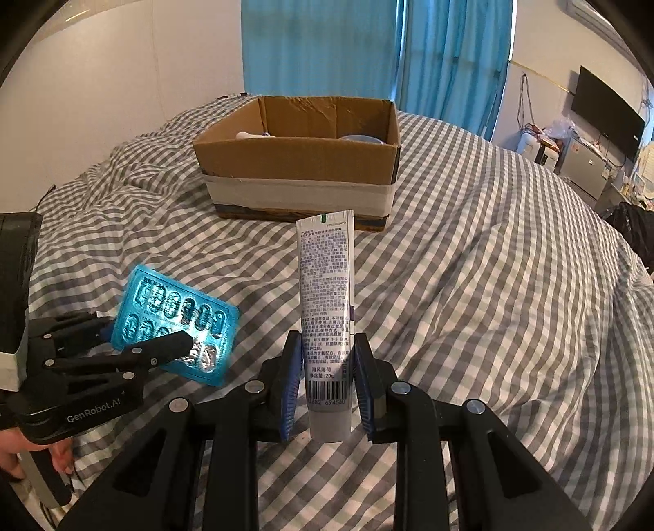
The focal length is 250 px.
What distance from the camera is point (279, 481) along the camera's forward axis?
120 millimetres

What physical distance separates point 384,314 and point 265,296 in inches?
3.87

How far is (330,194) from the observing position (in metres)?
0.24

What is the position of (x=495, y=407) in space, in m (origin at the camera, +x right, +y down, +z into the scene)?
(0.119, 0.095, 0.131)

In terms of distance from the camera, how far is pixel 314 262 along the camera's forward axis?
0.12 m

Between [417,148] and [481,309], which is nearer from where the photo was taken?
[481,309]

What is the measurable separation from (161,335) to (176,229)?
0.582ft

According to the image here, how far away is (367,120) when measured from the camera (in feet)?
1.08

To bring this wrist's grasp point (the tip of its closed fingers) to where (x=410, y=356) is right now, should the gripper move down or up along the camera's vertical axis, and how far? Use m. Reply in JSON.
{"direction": "down", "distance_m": 0.023}

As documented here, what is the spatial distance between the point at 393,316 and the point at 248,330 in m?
0.12

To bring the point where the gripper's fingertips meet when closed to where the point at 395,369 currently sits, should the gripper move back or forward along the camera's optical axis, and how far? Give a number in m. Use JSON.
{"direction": "forward", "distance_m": 0.033}

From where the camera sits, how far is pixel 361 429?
5.54 inches

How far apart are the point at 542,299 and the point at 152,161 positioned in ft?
2.13

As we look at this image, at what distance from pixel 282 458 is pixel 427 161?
0.44 m

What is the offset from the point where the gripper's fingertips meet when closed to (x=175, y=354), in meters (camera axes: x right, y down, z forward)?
(-0.096, 0.015, 0.003)

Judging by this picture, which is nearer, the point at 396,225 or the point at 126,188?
the point at 396,225

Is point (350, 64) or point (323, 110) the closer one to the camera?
point (323, 110)

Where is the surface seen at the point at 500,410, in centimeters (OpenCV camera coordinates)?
(12.7, 9.9, 13.1)

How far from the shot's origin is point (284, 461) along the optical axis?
13.0cm

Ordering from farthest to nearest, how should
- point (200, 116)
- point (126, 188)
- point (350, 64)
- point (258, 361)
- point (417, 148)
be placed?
point (350, 64)
point (200, 116)
point (417, 148)
point (126, 188)
point (258, 361)

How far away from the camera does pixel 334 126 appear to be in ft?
1.14

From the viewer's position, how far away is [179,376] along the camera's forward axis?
0.16 metres

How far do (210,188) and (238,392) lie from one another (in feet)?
0.85

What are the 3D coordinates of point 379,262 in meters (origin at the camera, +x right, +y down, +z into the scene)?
(0.051, -0.011, 0.240)

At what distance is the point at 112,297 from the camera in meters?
0.19

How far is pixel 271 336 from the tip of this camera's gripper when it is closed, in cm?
7.4

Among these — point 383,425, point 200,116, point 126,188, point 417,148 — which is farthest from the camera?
point 200,116
